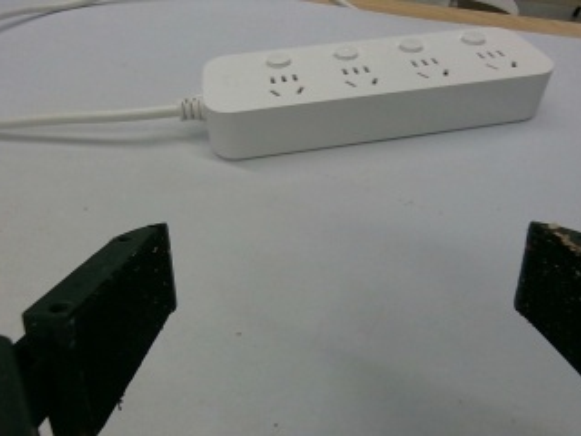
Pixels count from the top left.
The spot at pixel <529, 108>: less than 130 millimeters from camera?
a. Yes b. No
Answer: b
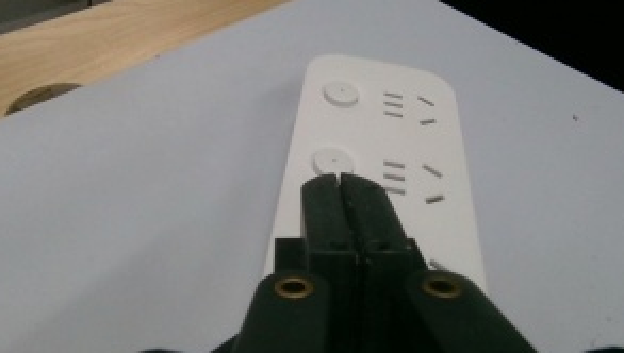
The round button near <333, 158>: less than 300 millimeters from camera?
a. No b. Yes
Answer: b
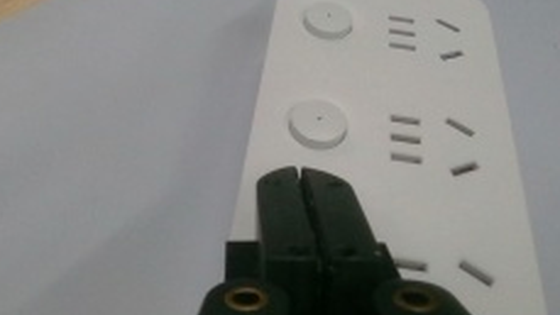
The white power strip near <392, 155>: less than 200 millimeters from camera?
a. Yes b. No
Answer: a
